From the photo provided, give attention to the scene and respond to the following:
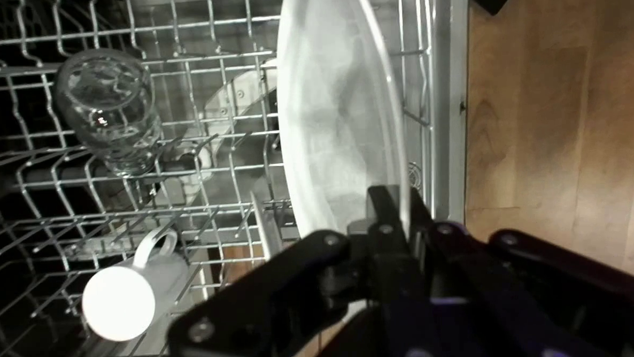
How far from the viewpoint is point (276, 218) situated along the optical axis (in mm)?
475

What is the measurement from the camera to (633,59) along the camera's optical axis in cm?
95.1

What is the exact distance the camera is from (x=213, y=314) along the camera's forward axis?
0.294 ft

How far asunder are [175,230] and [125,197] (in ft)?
0.26

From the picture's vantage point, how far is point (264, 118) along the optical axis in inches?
18.86

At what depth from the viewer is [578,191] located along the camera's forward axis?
3.469 feet

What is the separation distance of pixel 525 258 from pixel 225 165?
17.29 inches

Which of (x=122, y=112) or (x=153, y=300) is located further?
(x=153, y=300)

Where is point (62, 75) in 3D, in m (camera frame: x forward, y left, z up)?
(0.319, 0.204, 0.083)

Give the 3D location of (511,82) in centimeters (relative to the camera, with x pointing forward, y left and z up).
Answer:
(98.8, -49.6, 24.5)

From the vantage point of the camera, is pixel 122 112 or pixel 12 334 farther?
pixel 12 334

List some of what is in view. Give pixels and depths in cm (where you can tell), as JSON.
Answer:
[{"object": "white mug", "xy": [120, 304], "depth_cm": 44.6}, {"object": "glass jar", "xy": [109, 108]}]

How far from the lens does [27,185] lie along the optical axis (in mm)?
490

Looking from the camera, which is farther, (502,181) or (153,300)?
(502,181)

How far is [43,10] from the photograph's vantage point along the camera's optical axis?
1.532 feet

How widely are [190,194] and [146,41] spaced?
0.47m

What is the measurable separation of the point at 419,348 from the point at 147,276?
444mm

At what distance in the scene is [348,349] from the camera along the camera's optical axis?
0.08m
